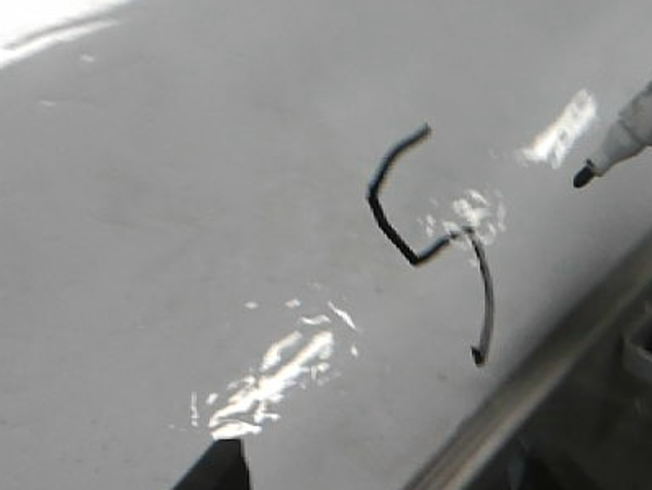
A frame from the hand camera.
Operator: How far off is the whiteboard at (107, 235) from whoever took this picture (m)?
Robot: 0.287 metres
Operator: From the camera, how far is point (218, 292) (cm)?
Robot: 29.7 centimetres
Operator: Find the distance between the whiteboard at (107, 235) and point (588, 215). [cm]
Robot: 21.6 centimetres
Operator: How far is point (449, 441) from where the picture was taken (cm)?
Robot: 31.4 centimetres
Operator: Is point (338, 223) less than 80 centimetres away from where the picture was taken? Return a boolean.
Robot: true
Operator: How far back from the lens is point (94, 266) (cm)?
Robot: 28.3 centimetres
